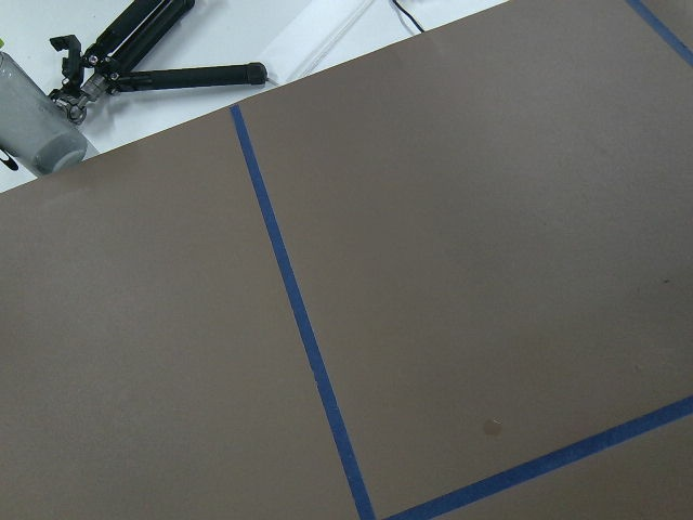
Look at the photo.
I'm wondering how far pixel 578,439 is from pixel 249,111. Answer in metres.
0.402

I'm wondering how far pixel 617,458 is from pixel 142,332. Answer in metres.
0.359

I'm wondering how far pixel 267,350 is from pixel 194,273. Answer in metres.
0.099

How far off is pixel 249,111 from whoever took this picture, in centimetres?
50.0

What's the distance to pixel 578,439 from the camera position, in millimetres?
330

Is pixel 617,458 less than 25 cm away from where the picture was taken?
No.

